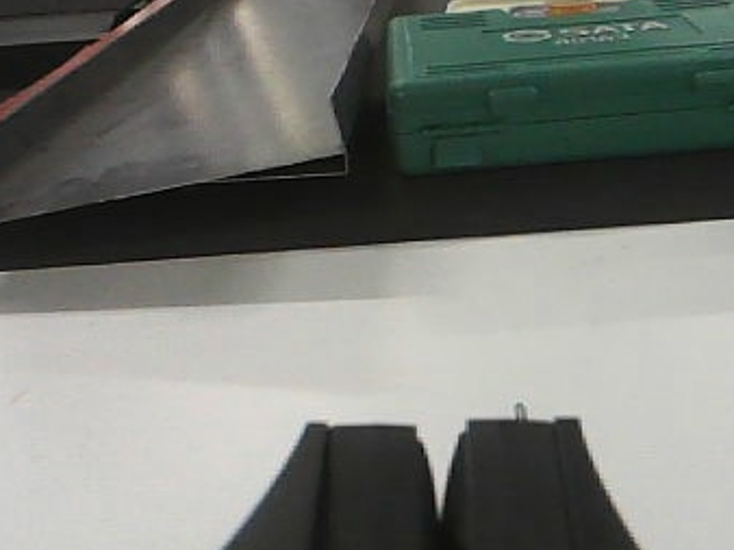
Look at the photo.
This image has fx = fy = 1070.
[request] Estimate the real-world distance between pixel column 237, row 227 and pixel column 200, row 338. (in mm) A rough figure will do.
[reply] 157 millimeters
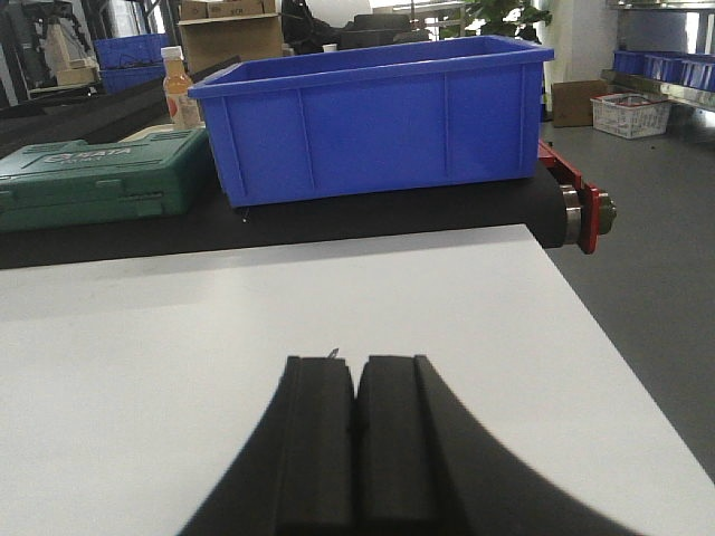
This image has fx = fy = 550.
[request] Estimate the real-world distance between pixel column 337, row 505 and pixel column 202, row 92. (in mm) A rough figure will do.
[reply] 719 millimeters
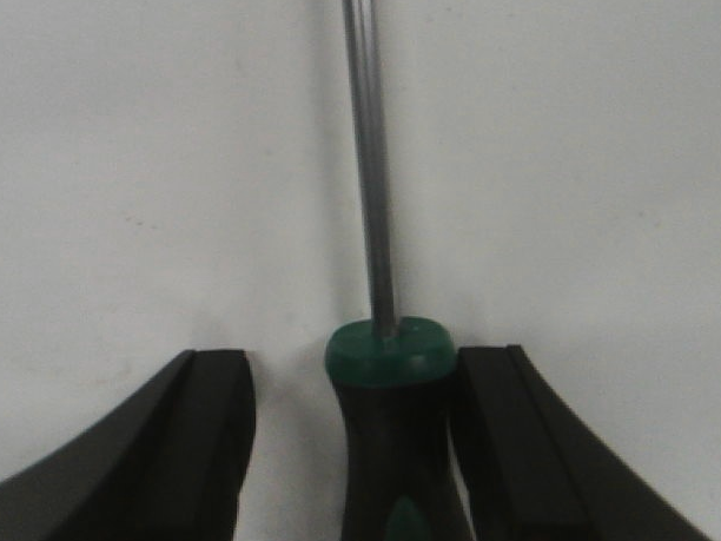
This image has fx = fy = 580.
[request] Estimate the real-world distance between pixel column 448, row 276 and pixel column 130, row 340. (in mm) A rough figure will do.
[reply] 75 millimeters
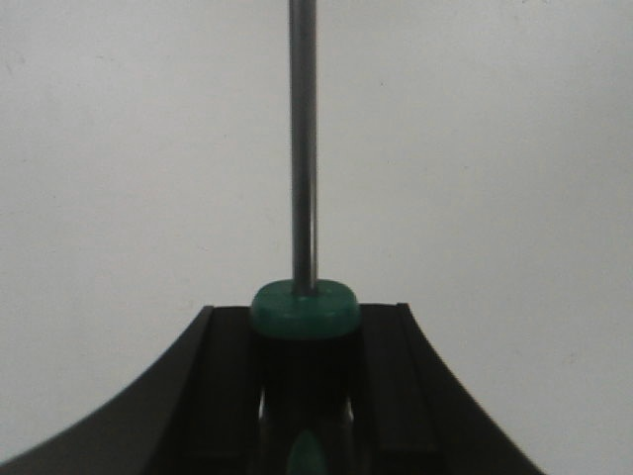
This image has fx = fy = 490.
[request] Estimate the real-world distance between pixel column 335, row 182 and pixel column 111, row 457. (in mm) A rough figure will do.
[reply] 247 millimeters
